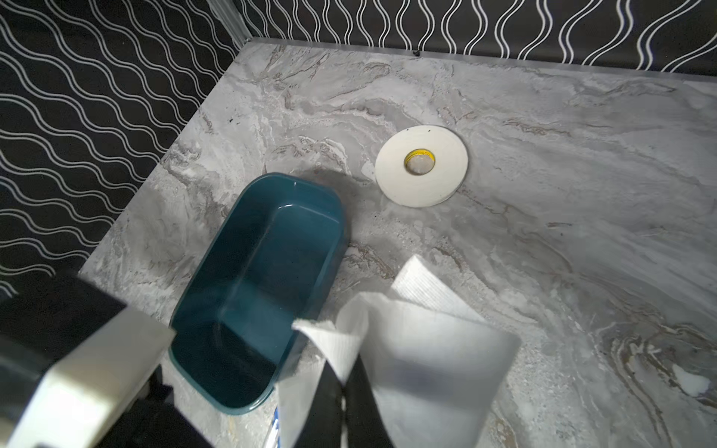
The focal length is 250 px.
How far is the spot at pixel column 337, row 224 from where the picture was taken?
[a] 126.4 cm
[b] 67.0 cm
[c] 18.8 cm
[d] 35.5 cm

[d] 35.5 cm

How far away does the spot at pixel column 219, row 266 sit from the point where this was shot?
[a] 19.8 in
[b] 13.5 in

[b] 13.5 in

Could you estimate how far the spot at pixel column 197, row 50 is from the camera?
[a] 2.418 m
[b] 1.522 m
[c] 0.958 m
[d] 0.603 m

[d] 0.603 m

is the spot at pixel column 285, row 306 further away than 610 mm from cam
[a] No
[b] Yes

[a] No

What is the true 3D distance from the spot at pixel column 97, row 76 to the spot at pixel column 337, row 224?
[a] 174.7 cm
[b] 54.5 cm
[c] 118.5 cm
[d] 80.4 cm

[b] 54.5 cm

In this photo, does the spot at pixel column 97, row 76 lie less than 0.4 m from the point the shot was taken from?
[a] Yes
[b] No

[b] No

